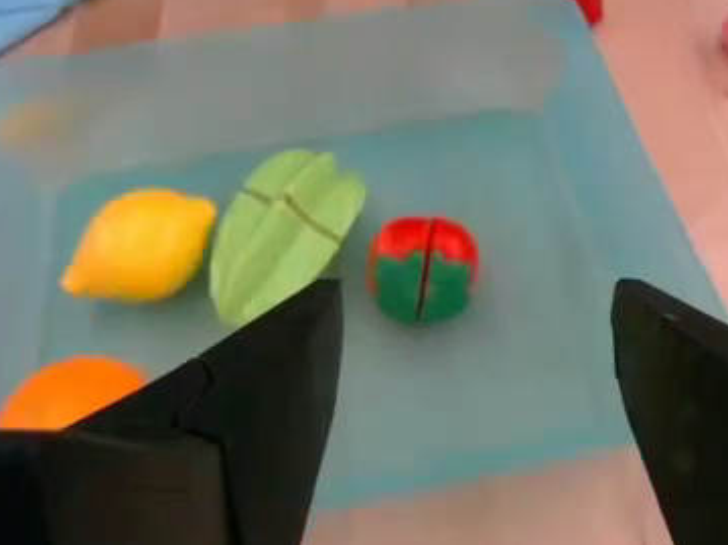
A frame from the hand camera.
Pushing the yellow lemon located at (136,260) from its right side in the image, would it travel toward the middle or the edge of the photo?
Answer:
The edge
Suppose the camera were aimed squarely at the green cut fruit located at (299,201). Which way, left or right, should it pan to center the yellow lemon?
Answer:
Left
